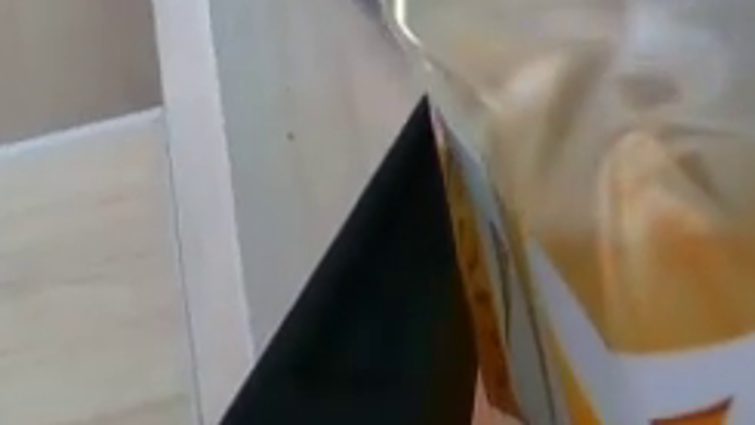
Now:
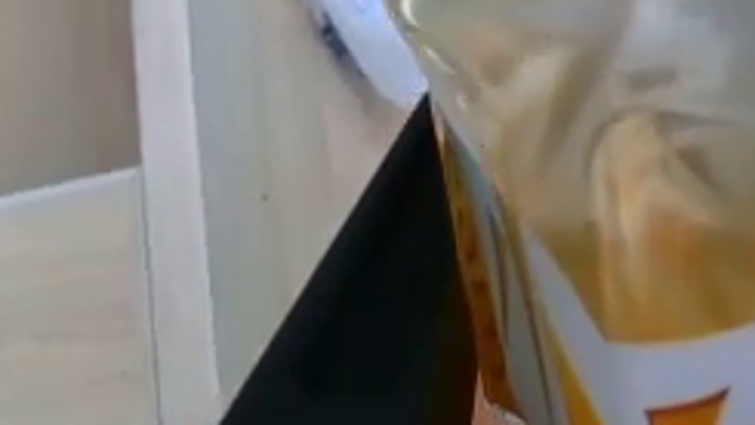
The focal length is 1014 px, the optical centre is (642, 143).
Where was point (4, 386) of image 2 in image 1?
[40, 329]
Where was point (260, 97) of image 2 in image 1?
[282, 34]
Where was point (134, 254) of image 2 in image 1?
[160, 196]
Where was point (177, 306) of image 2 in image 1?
[205, 248]
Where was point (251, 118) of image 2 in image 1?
[273, 56]
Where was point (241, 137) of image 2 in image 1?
[264, 75]
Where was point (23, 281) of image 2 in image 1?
[52, 225]
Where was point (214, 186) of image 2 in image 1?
[237, 127]
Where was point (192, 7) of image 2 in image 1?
out of view
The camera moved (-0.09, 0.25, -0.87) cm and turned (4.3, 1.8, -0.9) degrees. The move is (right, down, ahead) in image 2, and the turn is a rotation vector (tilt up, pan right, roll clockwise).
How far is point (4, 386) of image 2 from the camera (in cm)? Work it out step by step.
In image 1: (40, 329)
Lens distortion: small
Without the rotation = (40, 329) rotated by (-4.3, -1.8, 0.9) degrees = (-18, 403)
Parallax in x = -18 - 4 = -22 px
Pixels from centre = -18 - 642 = -660 px
Depth = (focal length * move right - pixels from centre * move ahead) / parallax = (1014 * (-0.09) - (-660) * (-0.87)) / (-22) = (-91.26 - 574.2) / (-22) = -665.46 / (-22) = 30.2 cm
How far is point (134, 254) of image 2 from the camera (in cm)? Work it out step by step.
In image 1: (160, 196)
Lens distortion: small
Without the rotation = (160, 196) rotated by (-4.3, -1.8, 0.9) degrees = (116, 266)
Parallax in x = 116 - 134 = -18 px
Pixels from centre = 116 - 642 = -526 px
Depth = (focal length * move right - pixels from centre * move ahead) / parallax = (1014 * (-0.09) - (-526) * (-0.87)) / (-18) = (-91.26 - 457.62) / (-18) = -548.88 / (-18) = 30.5 cm
